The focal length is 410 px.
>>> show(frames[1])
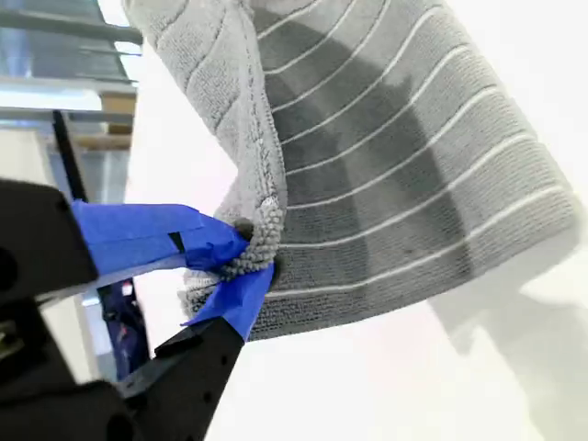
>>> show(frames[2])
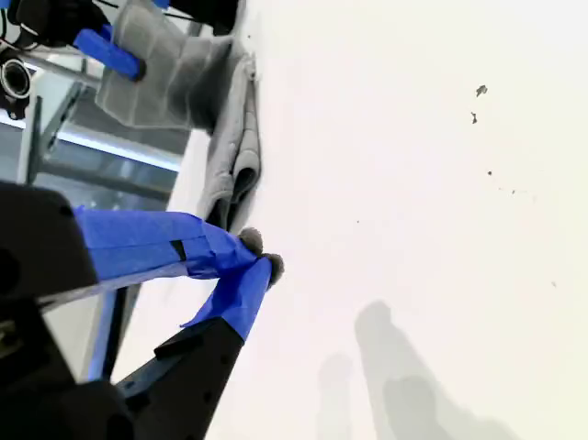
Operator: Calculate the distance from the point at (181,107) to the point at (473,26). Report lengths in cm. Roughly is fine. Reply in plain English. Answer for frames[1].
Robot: In the real scene, the point at (181,107) and the point at (473,26) are separated by 43 cm, point to point.
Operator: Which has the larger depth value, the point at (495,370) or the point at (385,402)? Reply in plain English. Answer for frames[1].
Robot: Of the point at (495,370) and the point at (385,402), the one with the larger depth is the point at (385,402).
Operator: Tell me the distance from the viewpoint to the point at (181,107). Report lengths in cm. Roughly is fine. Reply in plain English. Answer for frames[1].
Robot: From the look of it, the point at (181,107) is 55 cm from the camera.
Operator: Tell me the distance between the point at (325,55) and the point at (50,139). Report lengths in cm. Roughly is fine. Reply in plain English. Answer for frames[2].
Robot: The distance from the point at (325,55) to the point at (50,139) is 251 cm.
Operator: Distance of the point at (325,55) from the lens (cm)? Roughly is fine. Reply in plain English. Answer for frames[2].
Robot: From the look of it, the point at (325,55) is 26 cm from the camera.
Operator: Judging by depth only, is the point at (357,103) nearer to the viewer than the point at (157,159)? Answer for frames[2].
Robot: yes
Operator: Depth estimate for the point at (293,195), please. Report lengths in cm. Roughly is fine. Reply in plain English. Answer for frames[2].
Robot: The point at (293,195) lies at roughly 25 cm from the camera.
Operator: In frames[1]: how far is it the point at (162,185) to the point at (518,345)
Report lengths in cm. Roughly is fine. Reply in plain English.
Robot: The segment joining the point at (162,185) and the point at (518,345) has a length of 57 cm.
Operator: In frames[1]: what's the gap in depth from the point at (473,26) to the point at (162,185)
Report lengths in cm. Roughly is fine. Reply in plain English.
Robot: How much farther the point at (162,185) is than the point at (473,26) from the camera: 46 cm.
